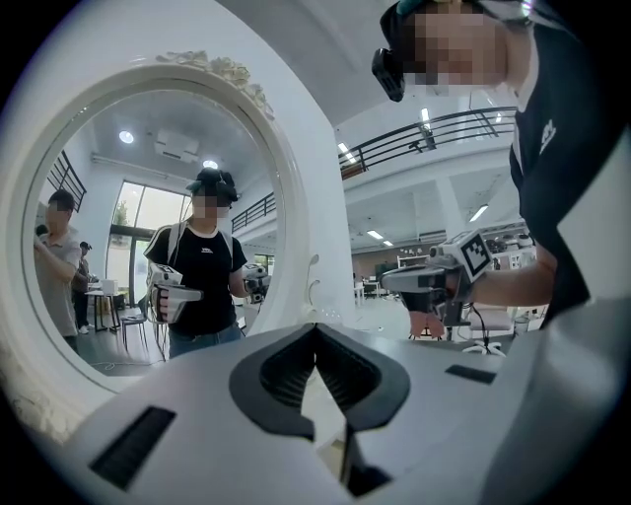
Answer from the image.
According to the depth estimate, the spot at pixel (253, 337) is eight centimetres from the camera.
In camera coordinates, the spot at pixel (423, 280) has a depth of twenty centimetres.
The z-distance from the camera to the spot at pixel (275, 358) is seven centimetres.
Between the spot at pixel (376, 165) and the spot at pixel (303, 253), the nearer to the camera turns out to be the spot at pixel (303, 253).
